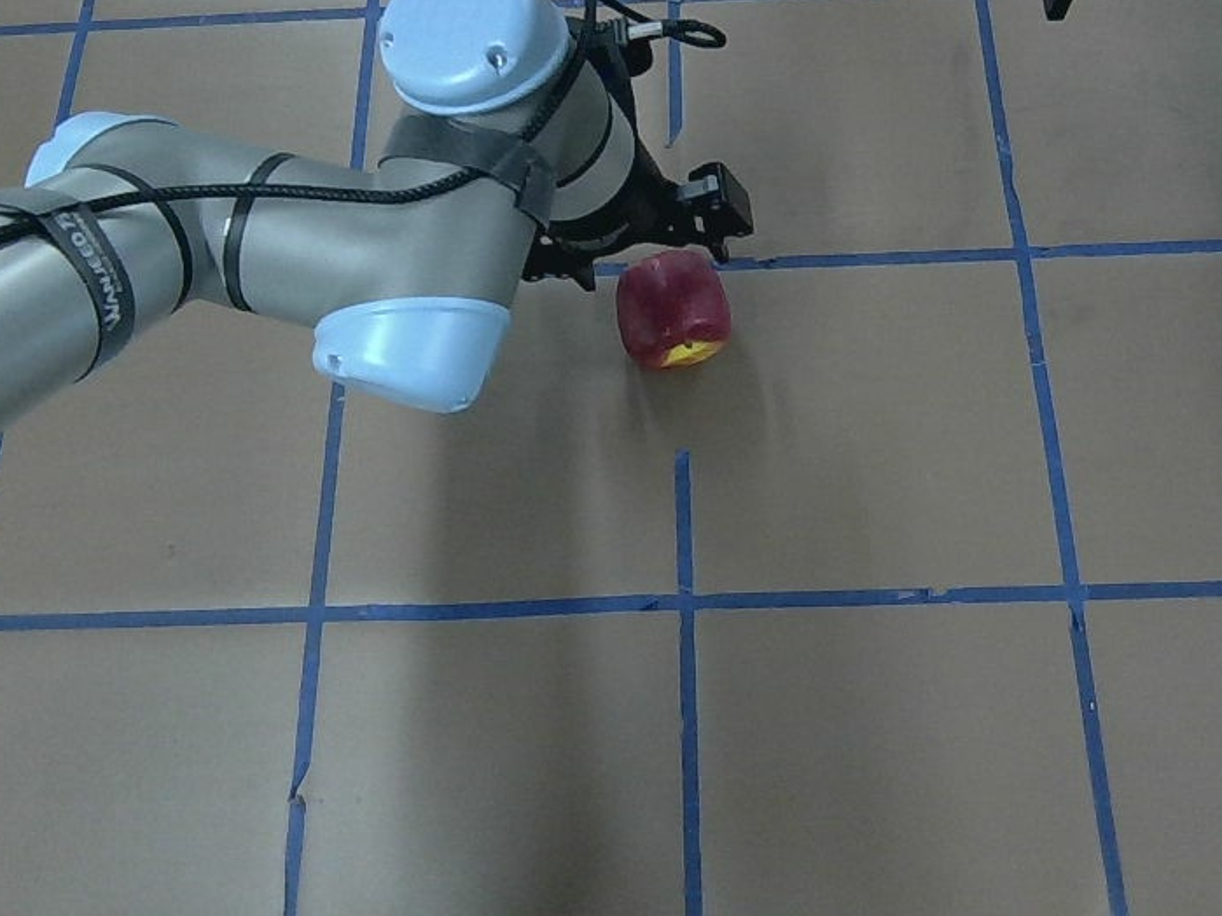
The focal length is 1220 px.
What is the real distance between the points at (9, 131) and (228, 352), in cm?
27.8
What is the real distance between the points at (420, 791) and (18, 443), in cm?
38.0
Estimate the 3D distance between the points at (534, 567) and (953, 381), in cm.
31.0
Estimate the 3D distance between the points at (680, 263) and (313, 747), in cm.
38.3
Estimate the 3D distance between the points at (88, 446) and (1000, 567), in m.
0.624
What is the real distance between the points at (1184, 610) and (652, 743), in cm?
34.3
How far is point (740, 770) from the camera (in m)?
0.741
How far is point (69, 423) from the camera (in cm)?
86.3
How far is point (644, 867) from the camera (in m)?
0.721
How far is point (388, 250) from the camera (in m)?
0.511
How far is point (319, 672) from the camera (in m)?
0.777
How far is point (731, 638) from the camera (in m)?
0.773
